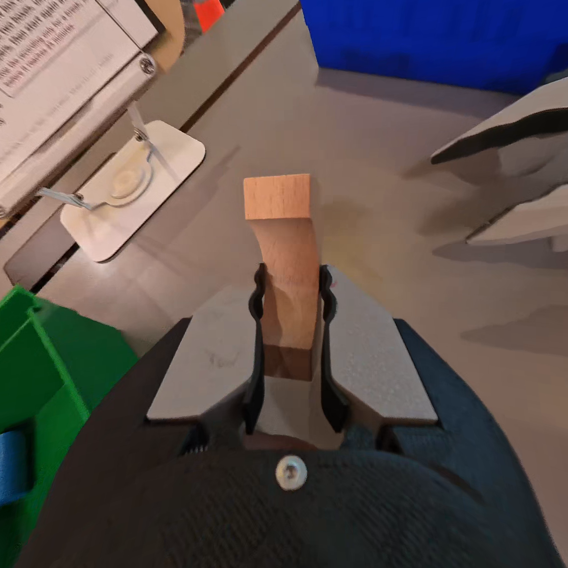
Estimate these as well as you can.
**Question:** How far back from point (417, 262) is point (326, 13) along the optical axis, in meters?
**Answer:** 0.072 m.

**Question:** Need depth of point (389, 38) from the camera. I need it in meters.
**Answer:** 0.294 m.

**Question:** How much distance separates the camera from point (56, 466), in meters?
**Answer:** 0.273 m.

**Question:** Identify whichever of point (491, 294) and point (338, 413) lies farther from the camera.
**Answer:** Point (491, 294).

